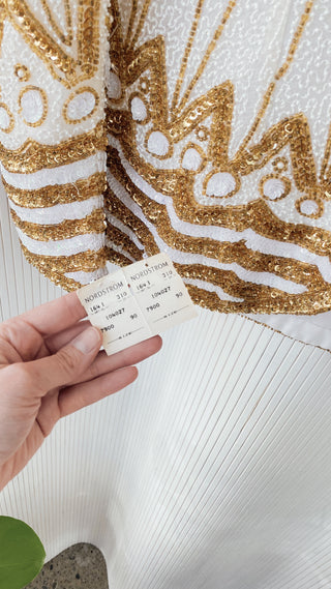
the printed size tag @ (x=137, y=302) depth = 42.1 cm.
the printed size tag @ (x=137, y=302)_width = 6.2 cm.
